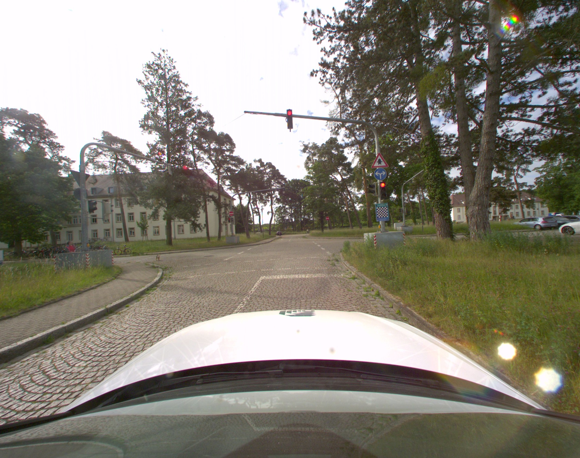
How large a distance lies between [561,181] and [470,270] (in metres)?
107

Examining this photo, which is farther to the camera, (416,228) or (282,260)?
(416,228)

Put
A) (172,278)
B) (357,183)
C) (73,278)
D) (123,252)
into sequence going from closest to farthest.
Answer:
(73,278) < (172,278) < (123,252) < (357,183)

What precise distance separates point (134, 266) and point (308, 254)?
9869 millimetres

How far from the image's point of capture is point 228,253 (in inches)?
637

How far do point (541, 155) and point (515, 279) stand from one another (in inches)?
468

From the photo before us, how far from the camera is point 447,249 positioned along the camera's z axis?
8445 millimetres

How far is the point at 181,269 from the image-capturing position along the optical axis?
10.8m

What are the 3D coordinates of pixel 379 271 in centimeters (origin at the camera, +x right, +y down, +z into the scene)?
(231, 116, 587)

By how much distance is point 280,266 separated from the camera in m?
8.97

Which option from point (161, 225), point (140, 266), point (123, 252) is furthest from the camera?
point (161, 225)

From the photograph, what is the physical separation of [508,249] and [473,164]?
18.8ft

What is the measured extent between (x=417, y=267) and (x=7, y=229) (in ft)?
118

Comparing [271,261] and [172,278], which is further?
[271,261]

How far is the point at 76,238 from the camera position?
51.5 m

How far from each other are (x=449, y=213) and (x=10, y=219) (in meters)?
37.8

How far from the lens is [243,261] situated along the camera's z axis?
1142 centimetres

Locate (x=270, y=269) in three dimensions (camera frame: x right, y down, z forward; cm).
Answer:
(-91, 160, 843)

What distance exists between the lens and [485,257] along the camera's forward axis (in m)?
6.57

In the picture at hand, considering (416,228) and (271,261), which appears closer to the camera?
(271,261)

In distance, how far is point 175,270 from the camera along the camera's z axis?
1057 centimetres

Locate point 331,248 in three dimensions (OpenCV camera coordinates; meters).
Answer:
(2.70, 1.49, 15.87)

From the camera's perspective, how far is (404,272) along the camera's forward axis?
17.4ft
